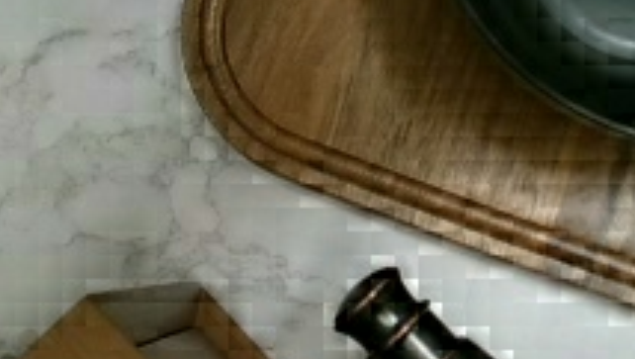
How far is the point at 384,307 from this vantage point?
0.25 m

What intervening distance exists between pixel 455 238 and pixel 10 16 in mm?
187

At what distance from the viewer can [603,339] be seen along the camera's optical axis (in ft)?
1.06

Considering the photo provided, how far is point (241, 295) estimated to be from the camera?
0.34 metres

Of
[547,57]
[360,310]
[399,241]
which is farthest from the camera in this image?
[399,241]

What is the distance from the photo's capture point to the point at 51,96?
1.137 feet

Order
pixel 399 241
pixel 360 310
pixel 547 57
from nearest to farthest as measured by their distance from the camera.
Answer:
1. pixel 360 310
2. pixel 547 57
3. pixel 399 241

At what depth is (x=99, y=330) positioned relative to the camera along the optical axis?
0.681ft

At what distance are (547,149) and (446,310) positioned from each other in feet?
0.22

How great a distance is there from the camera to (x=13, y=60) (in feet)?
1.14

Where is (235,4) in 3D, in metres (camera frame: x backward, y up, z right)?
(-0.328, 0.063, -0.029)

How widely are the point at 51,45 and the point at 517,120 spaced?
176mm

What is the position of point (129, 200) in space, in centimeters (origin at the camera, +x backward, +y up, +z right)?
(-34.1, -0.8, -6.9)

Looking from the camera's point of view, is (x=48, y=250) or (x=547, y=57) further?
(x=48, y=250)

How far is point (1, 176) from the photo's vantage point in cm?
34.5

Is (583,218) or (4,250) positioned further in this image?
(4,250)

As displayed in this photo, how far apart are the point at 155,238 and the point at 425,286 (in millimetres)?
100

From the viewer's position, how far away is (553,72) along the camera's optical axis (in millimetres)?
306

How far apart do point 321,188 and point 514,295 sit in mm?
79

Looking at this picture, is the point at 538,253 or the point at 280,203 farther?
the point at 280,203

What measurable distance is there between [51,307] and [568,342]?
0.18 metres

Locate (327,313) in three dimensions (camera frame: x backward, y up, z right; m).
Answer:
(-0.332, -0.048, 0.004)

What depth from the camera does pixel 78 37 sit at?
0.35 metres
